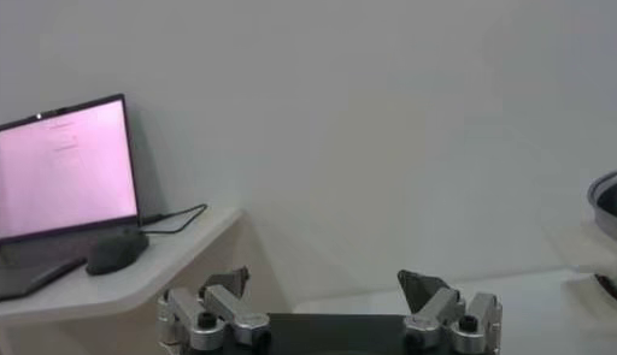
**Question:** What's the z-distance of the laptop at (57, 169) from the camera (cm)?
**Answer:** 76.7 cm

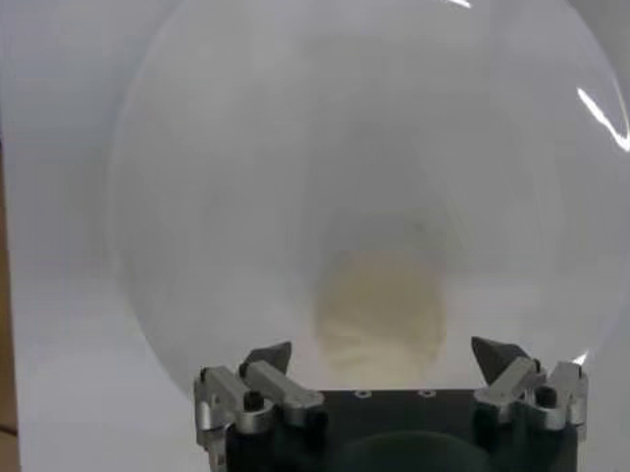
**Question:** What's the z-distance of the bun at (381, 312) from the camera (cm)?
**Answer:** 27.2 cm

